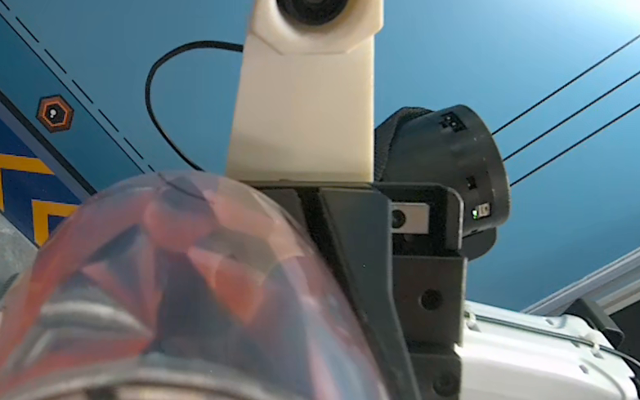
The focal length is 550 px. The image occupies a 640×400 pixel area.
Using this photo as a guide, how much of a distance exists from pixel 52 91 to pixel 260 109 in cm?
52.0

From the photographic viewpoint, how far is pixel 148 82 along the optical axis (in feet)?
1.95

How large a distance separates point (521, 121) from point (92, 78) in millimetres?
498

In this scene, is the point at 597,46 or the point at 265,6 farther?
the point at 597,46

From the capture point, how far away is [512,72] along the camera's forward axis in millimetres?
688

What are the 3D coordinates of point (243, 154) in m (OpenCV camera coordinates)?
(-0.024, -0.013, 0.166)

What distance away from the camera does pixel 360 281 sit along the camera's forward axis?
14.2 centimetres

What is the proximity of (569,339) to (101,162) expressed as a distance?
49.3 cm

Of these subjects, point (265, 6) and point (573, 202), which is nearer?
point (265, 6)

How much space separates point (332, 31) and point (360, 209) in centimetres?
4.9

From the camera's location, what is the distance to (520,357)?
372 mm

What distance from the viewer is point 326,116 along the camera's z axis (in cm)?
17.2

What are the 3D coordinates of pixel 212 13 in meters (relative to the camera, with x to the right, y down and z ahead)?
(-0.120, -0.192, 0.587)

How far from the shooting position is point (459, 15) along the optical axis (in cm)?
64.4

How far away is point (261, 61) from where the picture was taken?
165 mm

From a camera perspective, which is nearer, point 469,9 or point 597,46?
point 469,9

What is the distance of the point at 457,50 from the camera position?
662 millimetres
